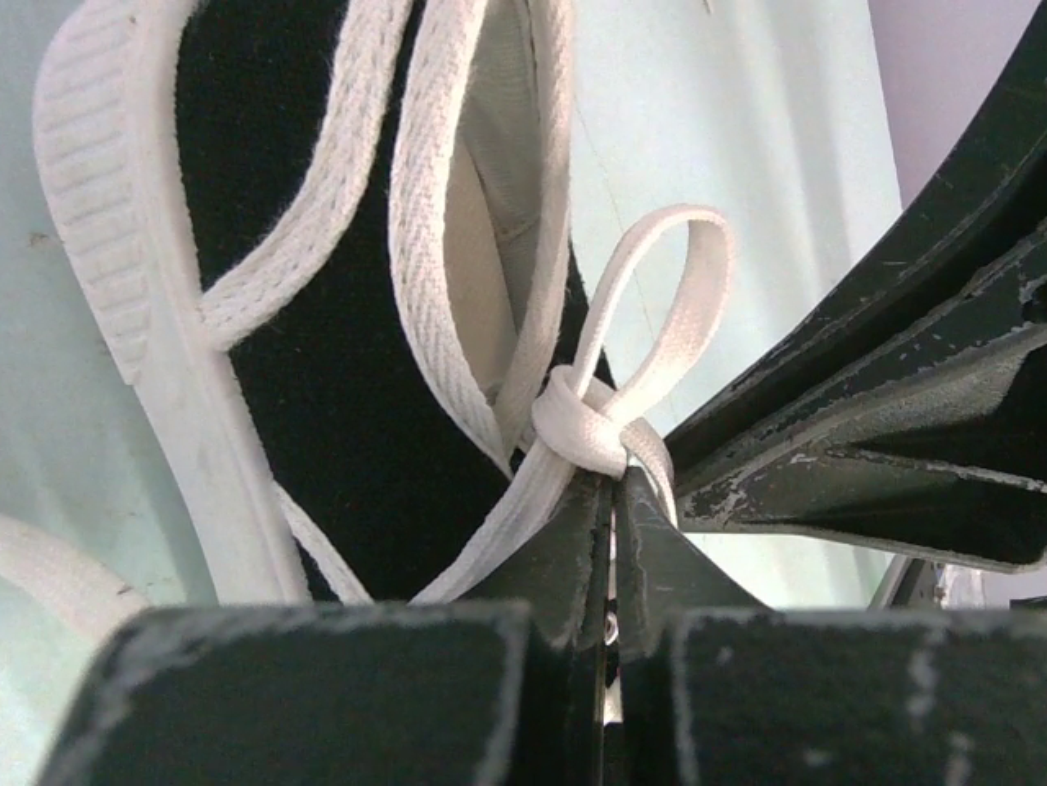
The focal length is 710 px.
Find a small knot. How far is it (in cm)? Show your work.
Position in the image: (575, 429)
Edges: (539, 396), (620, 442)
Apparent size = sqrt((620 - 539)^2 + (442 - 396)^2) = 93 px
Actual size: about 1.6 cm
Distance = focal length * actual size / apparent size = 710 * 1.6 / 93 = 12.2 cm
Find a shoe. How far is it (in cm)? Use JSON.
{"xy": [305, 151], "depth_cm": 9.4}
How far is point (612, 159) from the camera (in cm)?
26.2
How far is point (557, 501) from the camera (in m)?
0.118
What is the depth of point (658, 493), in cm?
12.4
